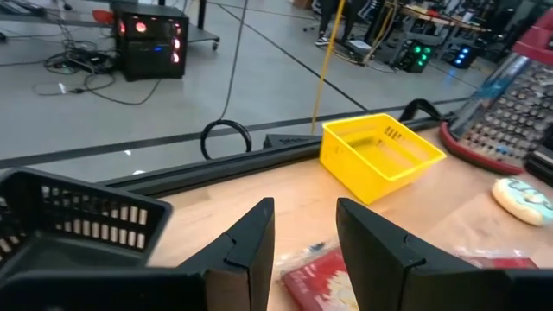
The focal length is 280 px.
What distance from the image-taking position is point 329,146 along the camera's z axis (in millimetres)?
357

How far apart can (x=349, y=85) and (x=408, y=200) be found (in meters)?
2.951

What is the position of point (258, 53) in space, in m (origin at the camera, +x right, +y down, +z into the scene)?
(-0.229, -1.203, 3.196)

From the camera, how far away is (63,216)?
0.206 meters

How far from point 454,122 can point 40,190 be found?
2.037ft

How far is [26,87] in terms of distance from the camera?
167.7cm

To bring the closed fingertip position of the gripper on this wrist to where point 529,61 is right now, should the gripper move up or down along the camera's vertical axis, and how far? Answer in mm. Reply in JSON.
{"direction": "up", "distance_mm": 169}

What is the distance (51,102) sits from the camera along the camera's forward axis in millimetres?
1630

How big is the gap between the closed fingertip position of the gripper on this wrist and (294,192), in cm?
21.7

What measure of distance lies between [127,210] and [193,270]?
0.195 meters

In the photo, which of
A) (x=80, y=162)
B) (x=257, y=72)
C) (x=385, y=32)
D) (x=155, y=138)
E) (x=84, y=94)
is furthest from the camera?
(x=385, y=32)

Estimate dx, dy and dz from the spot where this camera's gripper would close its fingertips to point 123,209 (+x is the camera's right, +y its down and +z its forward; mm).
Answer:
(-124, 18, 94)

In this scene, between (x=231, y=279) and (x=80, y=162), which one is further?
(x=80, y=162)

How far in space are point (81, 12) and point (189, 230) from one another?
2.631 meters

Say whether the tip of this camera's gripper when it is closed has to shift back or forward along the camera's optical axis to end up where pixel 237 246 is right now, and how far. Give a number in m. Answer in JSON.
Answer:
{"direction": "back", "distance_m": 0.042}

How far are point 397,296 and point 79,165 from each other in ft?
5.227

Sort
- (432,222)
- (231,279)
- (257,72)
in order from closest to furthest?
(231,279) < (432,222) < (257,72)

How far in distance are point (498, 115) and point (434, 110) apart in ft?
0.465

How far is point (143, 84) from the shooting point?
6.716ft

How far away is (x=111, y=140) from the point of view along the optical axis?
151.3 cm

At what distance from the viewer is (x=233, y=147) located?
5.635 feet

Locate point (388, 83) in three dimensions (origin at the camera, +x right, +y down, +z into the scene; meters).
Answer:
(1.385, -0.948, 3.527)

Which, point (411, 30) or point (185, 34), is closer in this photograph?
point (185, 34)

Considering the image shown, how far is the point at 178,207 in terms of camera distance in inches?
10.38

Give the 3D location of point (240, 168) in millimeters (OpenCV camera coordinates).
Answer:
(-42, 12, 313)

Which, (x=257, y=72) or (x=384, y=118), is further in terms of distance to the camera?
(x=257, y=72)

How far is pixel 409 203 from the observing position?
1.215 feet
